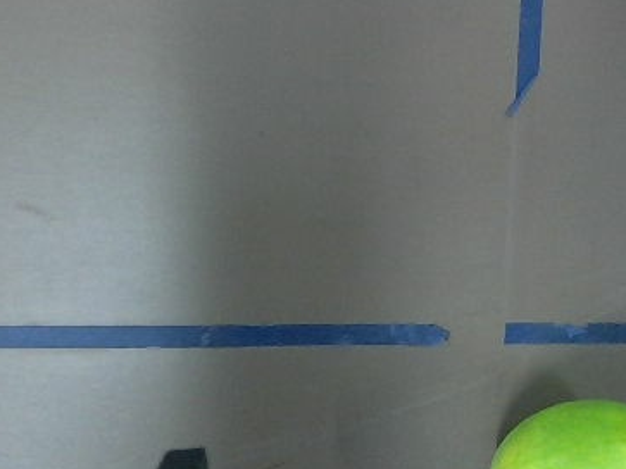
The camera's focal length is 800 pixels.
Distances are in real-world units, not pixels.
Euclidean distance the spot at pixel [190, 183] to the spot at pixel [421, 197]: 3.9 inches
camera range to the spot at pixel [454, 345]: 14.2 inches
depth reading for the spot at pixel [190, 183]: 13.6 inches
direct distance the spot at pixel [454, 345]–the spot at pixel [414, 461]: 2.2 inches
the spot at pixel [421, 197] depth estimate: 13.7 inches
